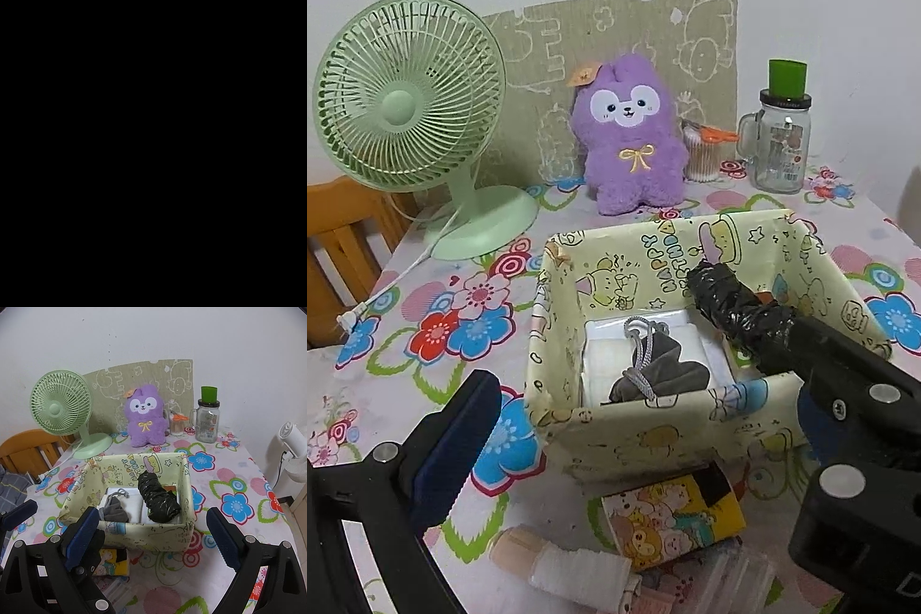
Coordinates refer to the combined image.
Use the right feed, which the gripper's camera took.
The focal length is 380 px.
how wide would u say the purple plush toy located at [634, 134] is
In centimeters, please. Just the number. Answer: 14.2
